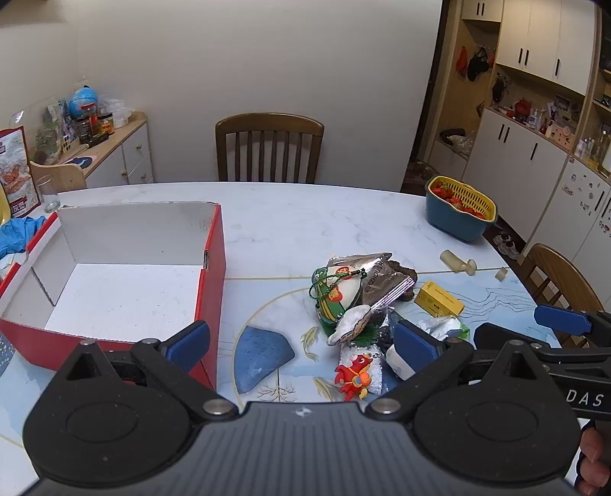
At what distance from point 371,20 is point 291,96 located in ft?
1.673

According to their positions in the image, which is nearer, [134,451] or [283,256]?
[134,451]

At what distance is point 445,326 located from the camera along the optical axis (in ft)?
1.022

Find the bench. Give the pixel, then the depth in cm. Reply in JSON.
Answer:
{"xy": [306, 214], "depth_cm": 55.7}

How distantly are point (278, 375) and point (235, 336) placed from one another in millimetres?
74

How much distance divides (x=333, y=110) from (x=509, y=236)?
5.970 feet

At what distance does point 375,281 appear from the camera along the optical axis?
1.183ft

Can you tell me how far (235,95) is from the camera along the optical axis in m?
1.046

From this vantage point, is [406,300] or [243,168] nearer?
[406,300]

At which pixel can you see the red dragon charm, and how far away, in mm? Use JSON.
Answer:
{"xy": [353, 376], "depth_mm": 270}

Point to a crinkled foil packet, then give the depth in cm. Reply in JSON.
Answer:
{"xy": [376, 281], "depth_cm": 36.1}

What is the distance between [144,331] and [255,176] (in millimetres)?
1045

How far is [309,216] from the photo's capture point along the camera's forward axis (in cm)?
55.5

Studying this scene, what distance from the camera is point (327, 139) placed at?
4.092 feet

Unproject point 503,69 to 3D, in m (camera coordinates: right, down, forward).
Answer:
(1.779, -1.633, 1.648)

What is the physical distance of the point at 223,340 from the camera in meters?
0.328

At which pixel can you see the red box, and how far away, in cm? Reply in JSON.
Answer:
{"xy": [115, 275], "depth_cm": 37.5}

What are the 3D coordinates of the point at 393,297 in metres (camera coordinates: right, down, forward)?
(0.124, 0.059, 0.370)

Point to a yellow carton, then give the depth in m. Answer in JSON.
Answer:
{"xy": [438, 300], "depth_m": 0.372}

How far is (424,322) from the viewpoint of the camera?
36.6 centimetres

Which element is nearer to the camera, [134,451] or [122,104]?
[134,451]

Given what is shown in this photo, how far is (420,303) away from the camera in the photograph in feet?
1.310
